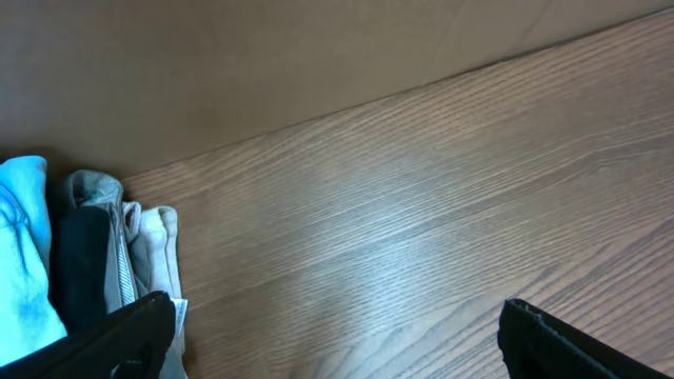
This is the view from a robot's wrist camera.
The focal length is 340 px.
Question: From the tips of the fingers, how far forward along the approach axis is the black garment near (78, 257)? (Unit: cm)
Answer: Approx. 13.7 cm.

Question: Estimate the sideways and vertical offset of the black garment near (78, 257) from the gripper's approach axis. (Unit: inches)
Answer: You'd move 7.8 in left and 3.4 in down.

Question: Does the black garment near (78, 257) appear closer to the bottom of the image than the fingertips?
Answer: No.

